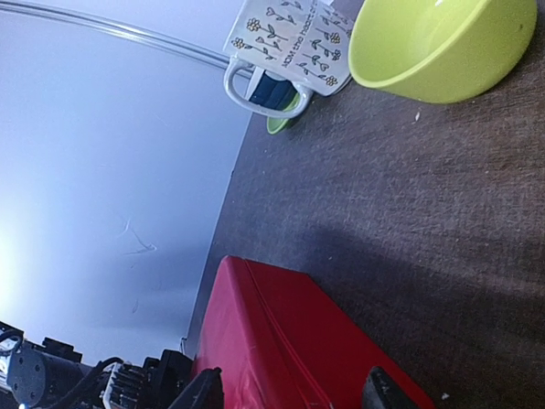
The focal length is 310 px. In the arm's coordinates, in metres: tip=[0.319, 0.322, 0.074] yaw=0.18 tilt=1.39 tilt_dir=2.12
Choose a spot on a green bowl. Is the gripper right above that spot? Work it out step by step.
Green bowl: at (400, 46)
Where the gripper would land: (291, 384)
Gap right in the image ≈ 0.082 m
Gap up in the image ≈ 0.160 m
Image right, in the arm's axes = (cos(yaw), sin(yaw)) = (cos(0.18), sin(0.18)) = (0.984, 0.179)
Image up, in the arm's axes = (-sin(yaw), cos(yaw)) = (-0.179, 0.984)
Move = gap right * image right + gap up * image up = 0.082 * (0.984, 0.179) + 0.160 * (-0.179, 0.984) = (0.052, 0.172) m
Target = tip + move = (0.319, 0.322) + (0.052, 0.172) = (0.371, 0.494) m
Length of the move = sqrt(0.052^2 + 0.172^2) = 0.180 m
Lined up (within 0.02 m)? 0.180 >= 0.02, so no
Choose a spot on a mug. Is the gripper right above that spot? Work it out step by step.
Mug: at (294, 38)
Where the gripper would land: (291, 384)
Gap right in the image ≈ 0.035 m
Gap up in the image ≈ 0.249 m
Image right, in the arm's axes = (cos(yaw), sin(yaw)) = (cos(0.18), sin(0.18)) = (0.984, 0.179)
Image up, in the arm's axes = (-sin(yaw), cos(yaw)) = (-0.179, 0.984)
Move = gap right * image right + gap up * image up = 0.035 * (0.984, 0.179) + 0.249 * (-0.179, 0.984) = (-0.010, 0.251) m
Target = tip + move = (0.319, 0.322) + (-0.010, 0.251) = (0.309, 0.573) m
Length of the move = sqrt((-0.010)^2 + 0.251^2) = 0.251 m
Lined up (within 0.02 m)? 0.251 >= 0.02, so no
